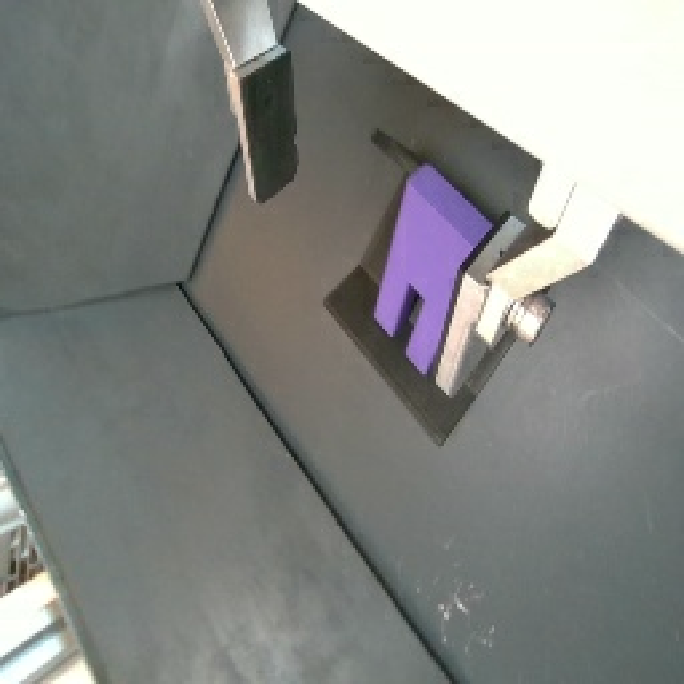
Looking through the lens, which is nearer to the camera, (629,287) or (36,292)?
(629,287)

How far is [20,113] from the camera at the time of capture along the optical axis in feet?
1.193

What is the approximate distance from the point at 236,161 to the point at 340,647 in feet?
1.117

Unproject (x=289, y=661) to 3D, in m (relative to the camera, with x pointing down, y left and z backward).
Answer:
(0.193, 0.036, -0.332)

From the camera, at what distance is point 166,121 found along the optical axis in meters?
0.377

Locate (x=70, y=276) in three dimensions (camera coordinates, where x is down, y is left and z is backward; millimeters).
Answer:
(-51, 275, -432)

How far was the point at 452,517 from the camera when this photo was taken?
12.81 inches

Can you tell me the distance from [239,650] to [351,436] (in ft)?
0.520

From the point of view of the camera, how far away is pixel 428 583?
1.118 ft

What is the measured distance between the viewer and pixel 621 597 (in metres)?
0.272

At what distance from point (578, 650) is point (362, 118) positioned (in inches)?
13.15

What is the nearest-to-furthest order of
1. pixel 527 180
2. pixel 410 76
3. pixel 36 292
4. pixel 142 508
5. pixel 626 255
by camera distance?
pixel 626 255 → pixel 527 180 → pixel 410 76 → pixel 142 508 → pixel 36 292

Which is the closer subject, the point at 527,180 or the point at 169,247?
the point at 527,180

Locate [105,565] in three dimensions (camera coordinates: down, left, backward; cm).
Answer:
(14.4, 19.7, -35.5)

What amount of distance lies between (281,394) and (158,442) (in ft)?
0.396

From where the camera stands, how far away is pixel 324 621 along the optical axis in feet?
1.124

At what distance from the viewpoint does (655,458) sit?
255mm

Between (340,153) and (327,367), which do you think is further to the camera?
(327,367)

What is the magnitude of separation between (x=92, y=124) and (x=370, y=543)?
0.376 meters

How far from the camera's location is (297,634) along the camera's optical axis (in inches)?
13.34

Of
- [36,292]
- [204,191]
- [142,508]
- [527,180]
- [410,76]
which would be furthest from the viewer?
[36,292]

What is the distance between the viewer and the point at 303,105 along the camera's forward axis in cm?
36.0

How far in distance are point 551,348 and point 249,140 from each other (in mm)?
228
